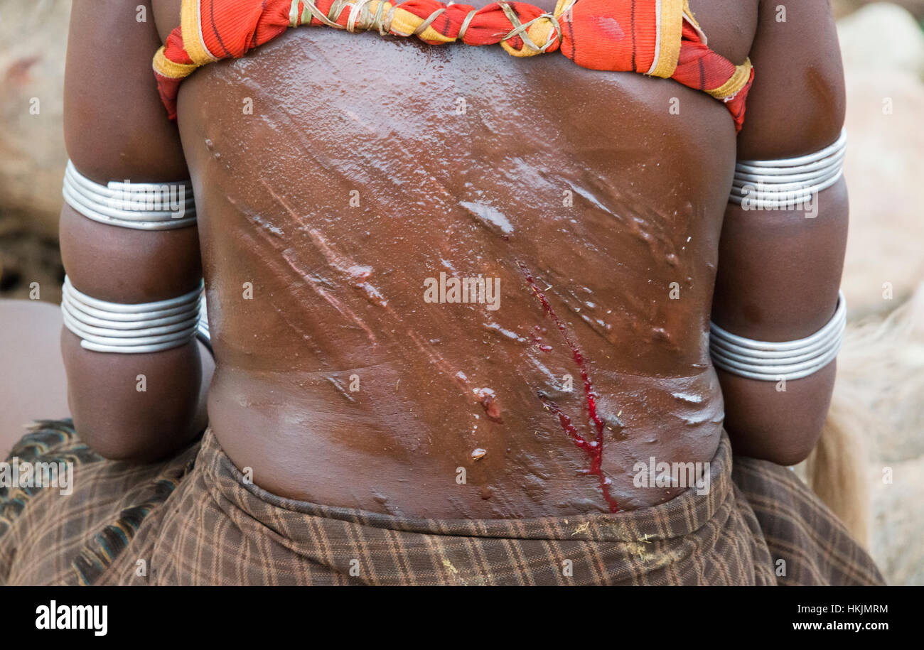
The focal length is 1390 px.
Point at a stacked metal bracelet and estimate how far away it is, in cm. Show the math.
Pixel: (131, 322)
Edges: (65, 319), (197, 324)
Span in the image = √((197 - 65)² + (324 - 319)²) = 132 px
Real span ≈ 8.2 cm
Depth = focal length × real span / span in the image = 1390 × 8.2 / 132 = 86.3 cm
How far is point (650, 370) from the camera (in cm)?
75.3
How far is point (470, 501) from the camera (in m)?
0.744
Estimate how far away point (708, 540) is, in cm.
77.6
